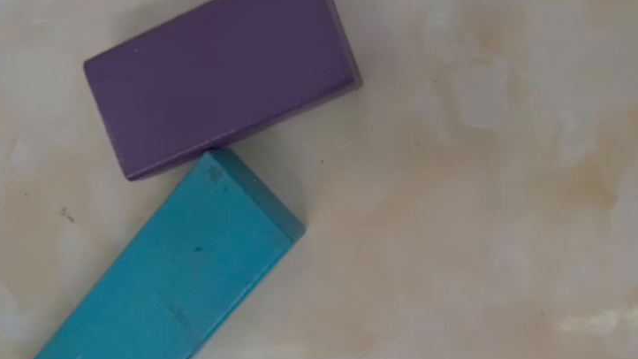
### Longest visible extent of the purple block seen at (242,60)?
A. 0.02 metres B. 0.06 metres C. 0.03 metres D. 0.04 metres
B.

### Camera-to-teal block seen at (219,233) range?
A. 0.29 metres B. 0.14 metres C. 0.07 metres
B.

